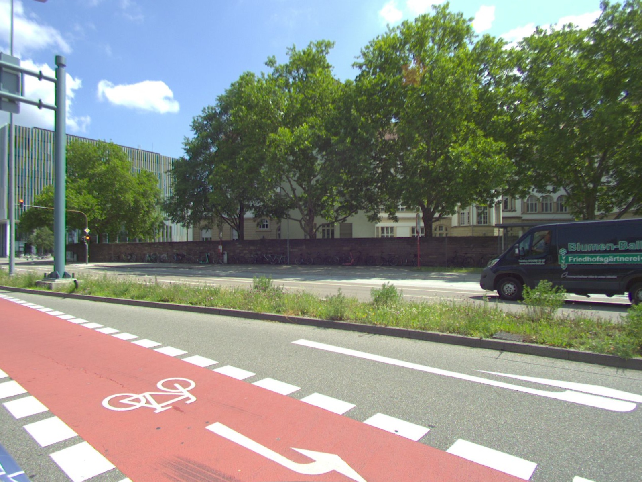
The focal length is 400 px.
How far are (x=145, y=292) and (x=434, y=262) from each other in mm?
24152

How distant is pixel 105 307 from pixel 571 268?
11.8 meters

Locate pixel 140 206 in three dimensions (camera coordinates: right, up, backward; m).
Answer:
(-23.19, 4.28, -50.21)

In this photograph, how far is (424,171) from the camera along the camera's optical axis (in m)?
26.5

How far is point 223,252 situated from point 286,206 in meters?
8.01

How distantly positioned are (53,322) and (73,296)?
12.2ft

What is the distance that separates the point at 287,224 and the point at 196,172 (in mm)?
13282

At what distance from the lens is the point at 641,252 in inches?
389

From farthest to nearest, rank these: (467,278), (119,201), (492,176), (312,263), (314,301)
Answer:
(119,201) → (312,263) → (492,176) → (467,278) → (314,301)

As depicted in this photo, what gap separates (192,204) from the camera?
3988 centimetres

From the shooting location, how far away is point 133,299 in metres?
9.87

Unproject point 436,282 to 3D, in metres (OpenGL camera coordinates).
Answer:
(5.49, -1.94, -19.40)

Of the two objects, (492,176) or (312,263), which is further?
(312,263)

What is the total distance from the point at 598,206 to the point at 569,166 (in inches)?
336

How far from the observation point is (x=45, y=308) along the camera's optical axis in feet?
31.0

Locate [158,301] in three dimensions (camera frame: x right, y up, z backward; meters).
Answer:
(-3.87, -1.41, -9.35)

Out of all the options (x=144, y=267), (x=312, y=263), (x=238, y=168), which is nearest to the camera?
(x=238, y=168)

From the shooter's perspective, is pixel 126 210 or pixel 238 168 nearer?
pixel 238 168

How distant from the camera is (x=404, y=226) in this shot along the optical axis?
59912 mm

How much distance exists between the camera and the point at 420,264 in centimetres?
3000

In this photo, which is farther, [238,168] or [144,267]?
[144,267]

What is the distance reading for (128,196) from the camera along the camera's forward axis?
4905cm

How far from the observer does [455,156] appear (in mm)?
23167
